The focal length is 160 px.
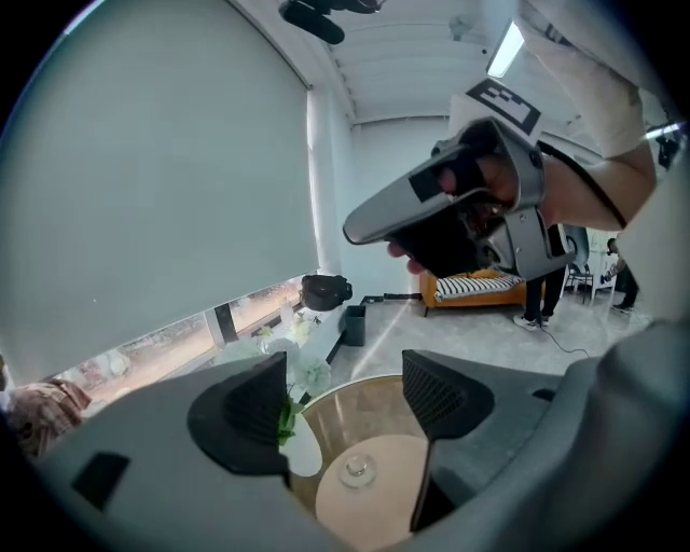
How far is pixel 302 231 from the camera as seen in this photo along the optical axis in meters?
1.17

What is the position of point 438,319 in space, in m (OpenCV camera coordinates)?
(0.987, 0.505, 1.577)

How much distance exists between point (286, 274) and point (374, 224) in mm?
948

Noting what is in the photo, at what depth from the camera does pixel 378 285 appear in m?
2.29

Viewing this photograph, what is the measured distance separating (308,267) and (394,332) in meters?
1.00

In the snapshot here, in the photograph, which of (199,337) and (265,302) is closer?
(199,337)

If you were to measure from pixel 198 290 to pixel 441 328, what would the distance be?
182.0cm

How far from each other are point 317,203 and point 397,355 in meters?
1.43

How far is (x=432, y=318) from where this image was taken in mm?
1626

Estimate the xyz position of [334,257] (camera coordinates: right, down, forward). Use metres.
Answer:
(-0.098, -0.134, 1.382)

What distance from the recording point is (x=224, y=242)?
0.59 m

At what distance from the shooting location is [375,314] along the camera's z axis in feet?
6.24

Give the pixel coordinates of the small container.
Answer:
(355,470)

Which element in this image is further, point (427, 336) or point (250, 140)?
point (427, 336)

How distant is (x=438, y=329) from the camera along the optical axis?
1420 mm

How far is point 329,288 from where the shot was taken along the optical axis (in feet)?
3.66

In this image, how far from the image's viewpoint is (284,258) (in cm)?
96.8
